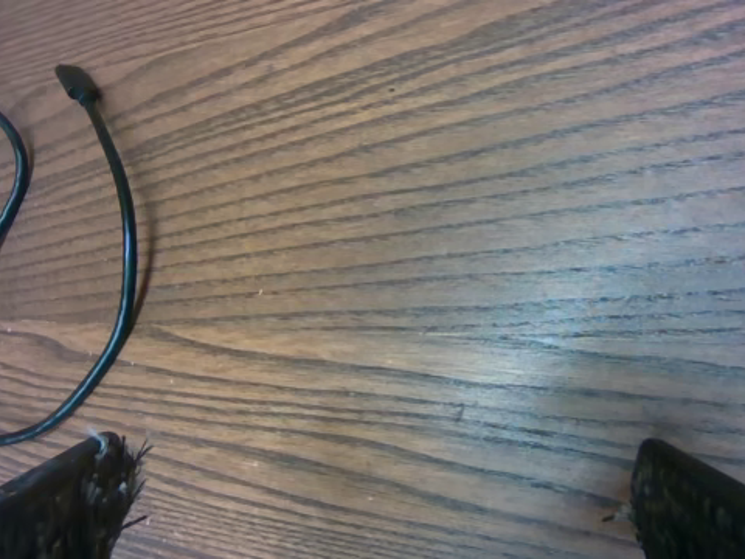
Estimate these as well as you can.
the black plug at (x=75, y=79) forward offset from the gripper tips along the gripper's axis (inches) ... 7.0
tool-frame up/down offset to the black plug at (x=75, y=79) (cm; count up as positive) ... 5.8
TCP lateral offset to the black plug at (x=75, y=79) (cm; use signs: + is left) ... 14.8
